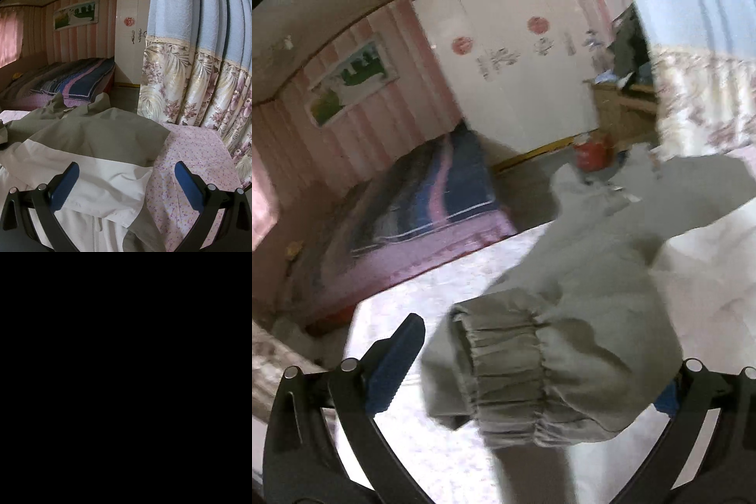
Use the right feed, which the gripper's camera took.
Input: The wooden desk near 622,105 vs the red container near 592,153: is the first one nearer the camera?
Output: Yep.
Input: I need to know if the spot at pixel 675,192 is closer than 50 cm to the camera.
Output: Yep.
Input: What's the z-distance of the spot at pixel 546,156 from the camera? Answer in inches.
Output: Depth: 90.1 in.
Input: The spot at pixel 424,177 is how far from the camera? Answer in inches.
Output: Approximately 58.8 in.
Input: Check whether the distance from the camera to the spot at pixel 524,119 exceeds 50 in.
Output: Yep.
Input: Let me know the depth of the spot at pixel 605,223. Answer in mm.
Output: 262 mm from the camera.
